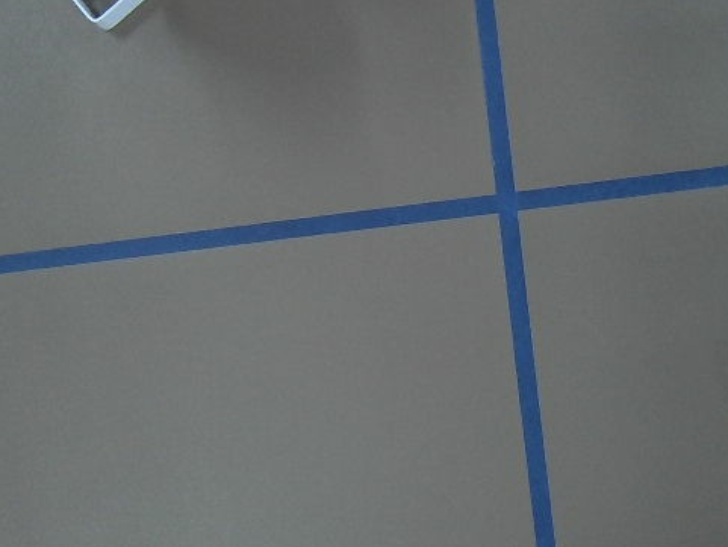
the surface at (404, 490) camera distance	38 cm.
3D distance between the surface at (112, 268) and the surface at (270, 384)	11 cm.
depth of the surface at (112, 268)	39 cm.
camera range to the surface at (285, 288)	38 cm.
